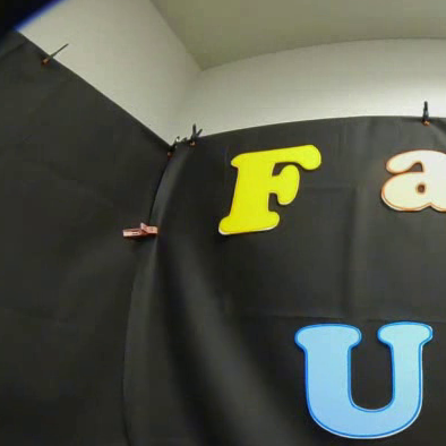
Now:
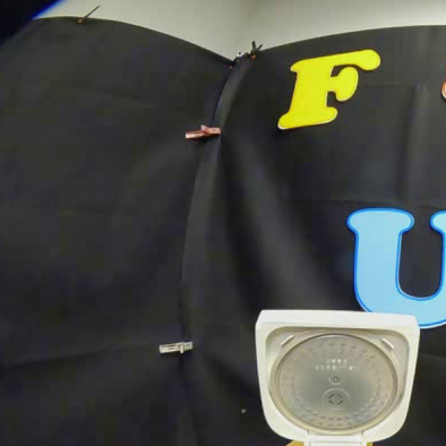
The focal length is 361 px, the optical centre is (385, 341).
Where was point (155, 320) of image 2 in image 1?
[101, 436]
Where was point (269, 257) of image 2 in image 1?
[216, 373]
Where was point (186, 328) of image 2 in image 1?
out of view
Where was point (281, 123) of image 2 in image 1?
[222, 228]
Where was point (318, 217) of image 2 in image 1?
[264, 334]
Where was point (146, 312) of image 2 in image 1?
[91, 427]
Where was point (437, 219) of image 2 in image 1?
[384, 332]
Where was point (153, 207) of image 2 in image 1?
[94, 313]
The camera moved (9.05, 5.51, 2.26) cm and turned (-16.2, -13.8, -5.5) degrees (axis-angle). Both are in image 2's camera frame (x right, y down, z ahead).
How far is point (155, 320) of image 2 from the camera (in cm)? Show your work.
Match in image 1: (101, 436)
Lens distortion: too large to triangulate
Depth ≈ 87.2 cm
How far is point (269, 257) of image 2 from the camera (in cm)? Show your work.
Match in image 1: (216, 373)
Lens distortion: too large to triangulate
Depth ≈ 89.4 cm
